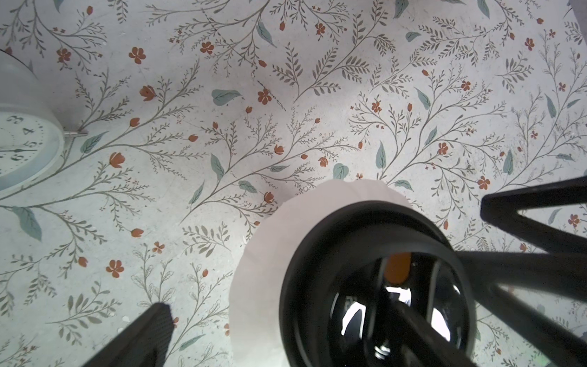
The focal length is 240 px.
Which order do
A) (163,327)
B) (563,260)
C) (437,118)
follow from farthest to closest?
(437,118) → (563,260) → (163,327)

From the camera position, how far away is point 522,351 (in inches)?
12.82

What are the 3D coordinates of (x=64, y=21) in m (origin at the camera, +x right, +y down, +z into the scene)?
(-0.230, -0.153, 0.226)

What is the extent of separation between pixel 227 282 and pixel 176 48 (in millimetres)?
242

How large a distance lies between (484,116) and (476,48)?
0.08m

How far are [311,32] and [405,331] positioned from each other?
28.3 centimetres

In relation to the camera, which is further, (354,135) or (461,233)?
(461,233)

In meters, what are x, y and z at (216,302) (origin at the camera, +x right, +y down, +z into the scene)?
(-0.084, 0.120, 0.252)

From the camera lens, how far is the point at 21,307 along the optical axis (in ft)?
0.72

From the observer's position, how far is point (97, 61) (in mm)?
231

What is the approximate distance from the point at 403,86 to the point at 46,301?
443 millimetres

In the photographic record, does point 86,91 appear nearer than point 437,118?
Yes

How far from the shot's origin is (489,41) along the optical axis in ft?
1.04

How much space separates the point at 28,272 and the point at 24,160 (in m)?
0.11

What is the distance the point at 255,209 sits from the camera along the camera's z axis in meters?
0.26

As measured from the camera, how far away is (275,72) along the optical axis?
10.40 inches

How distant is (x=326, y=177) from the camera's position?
0.897 ft

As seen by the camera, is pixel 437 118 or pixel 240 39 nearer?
pixel 240 39

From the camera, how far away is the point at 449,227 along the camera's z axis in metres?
0.30

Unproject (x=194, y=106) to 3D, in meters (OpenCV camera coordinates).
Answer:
(-0.107, -0.078, 0.248)

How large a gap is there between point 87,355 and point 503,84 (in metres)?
0.57

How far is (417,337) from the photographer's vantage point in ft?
0.26

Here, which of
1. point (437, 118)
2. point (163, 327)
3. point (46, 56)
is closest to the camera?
point (163, 327)
